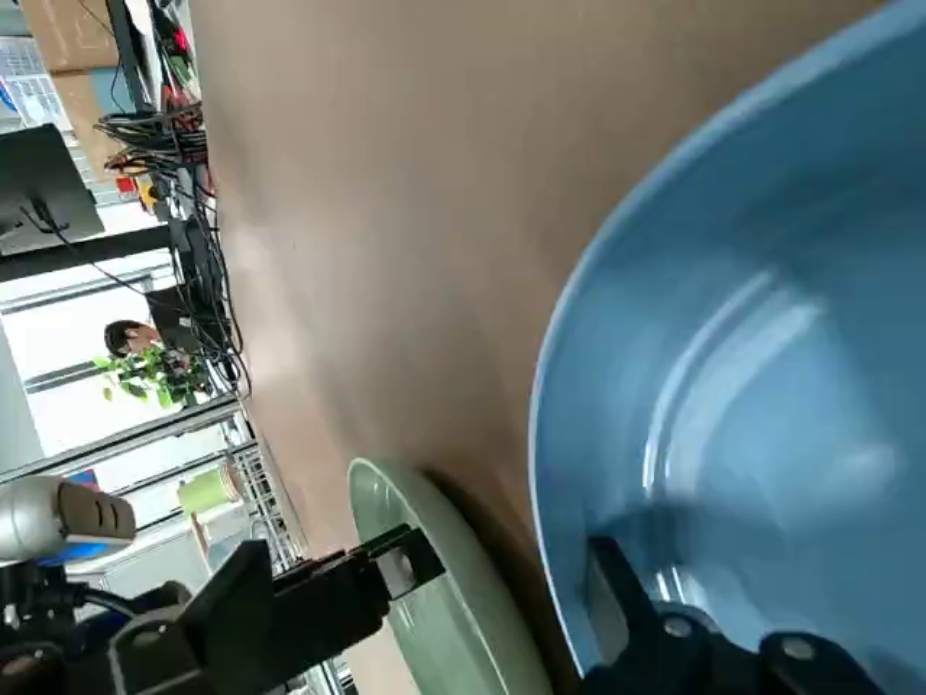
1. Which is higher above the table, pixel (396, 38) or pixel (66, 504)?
pixel (66, 504)
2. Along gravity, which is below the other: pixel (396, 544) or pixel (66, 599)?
pixel (396, 544)
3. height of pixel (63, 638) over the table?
176 millimetres
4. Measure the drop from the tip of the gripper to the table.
48 millimetres
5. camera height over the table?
92 millimetres
